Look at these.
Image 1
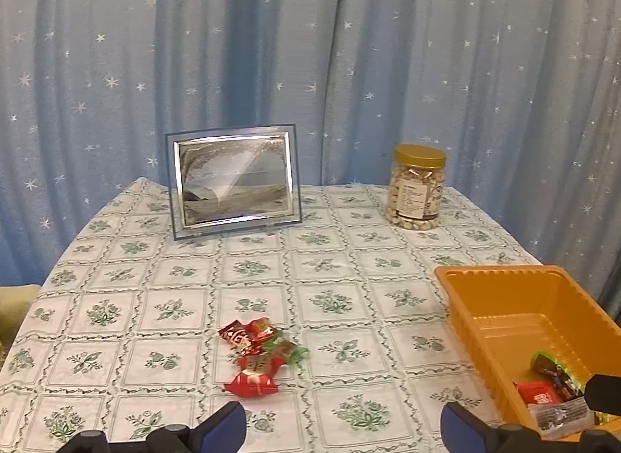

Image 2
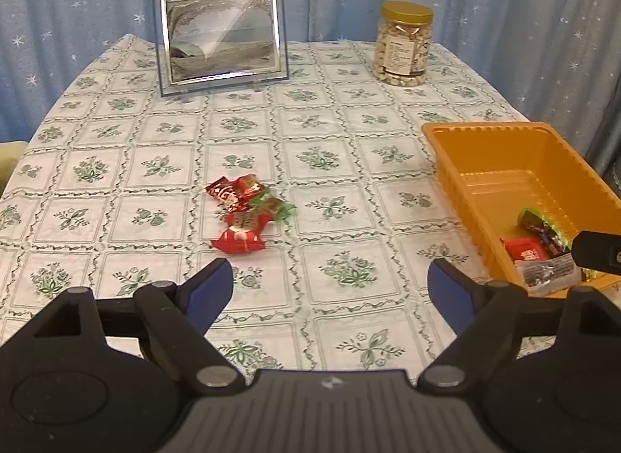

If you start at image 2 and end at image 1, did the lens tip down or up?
up
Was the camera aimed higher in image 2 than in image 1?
no
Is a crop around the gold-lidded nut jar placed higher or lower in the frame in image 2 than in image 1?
higher
